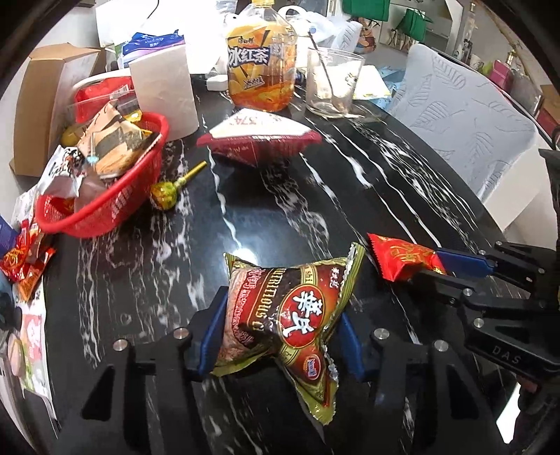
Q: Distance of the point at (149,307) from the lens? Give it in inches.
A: 5.3
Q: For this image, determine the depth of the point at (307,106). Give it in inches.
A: 11.7
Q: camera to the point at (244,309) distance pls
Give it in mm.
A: 92
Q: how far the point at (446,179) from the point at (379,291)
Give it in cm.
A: 23.2
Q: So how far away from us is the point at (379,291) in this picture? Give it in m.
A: 0.150
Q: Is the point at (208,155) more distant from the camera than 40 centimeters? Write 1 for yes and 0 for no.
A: 0
